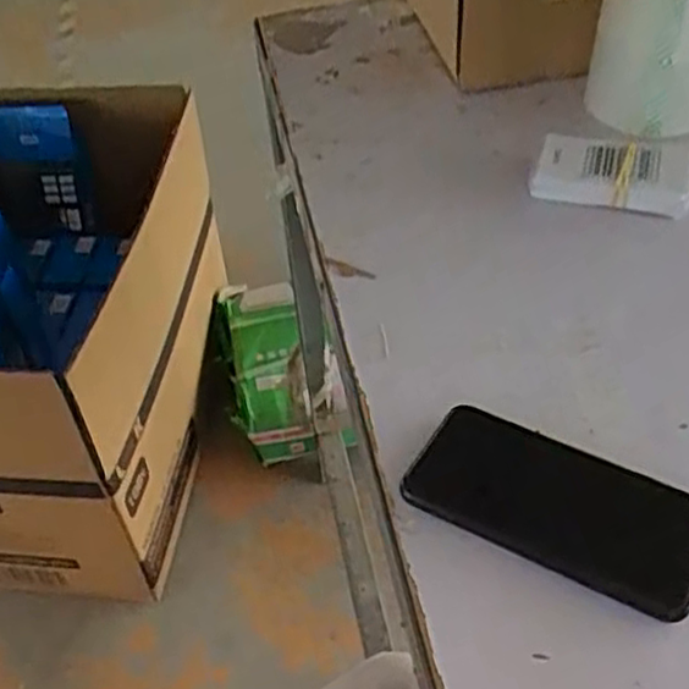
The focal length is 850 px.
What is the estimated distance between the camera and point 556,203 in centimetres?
67.8

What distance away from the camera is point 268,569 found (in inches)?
52.15

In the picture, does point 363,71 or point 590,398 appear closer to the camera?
point 590,398

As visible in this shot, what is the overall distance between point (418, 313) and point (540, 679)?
0.27 metres

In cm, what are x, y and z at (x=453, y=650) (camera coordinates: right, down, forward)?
(5.5, 15.2, 41.5)

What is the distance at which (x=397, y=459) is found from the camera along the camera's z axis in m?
0.50

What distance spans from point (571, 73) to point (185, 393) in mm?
848

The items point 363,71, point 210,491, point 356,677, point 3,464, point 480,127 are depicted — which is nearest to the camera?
point 356,677

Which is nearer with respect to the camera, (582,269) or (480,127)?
(582,269)

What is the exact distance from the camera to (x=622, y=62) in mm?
713

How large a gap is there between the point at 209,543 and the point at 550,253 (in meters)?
0.93

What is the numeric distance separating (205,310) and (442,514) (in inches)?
46.10

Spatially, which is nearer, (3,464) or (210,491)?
(3,464)

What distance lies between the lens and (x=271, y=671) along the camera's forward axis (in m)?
1.18

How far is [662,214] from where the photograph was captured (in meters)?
0.67

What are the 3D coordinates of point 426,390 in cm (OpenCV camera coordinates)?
(5.1, 2.9, 53.4)

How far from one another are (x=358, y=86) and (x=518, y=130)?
0.514 feet

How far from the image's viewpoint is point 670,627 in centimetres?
41.5

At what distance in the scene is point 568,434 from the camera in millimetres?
510

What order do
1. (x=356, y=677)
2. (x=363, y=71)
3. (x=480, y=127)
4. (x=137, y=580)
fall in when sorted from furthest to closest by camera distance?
(x=137, y=580)
(x=363, y=71)
(x=480, y=127)
(x=356, y=677)

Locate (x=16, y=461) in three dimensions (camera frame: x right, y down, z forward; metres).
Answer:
(-0.418, 0.148, 1.059)

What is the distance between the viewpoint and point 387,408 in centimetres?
52.5

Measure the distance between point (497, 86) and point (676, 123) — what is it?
6.52 inches
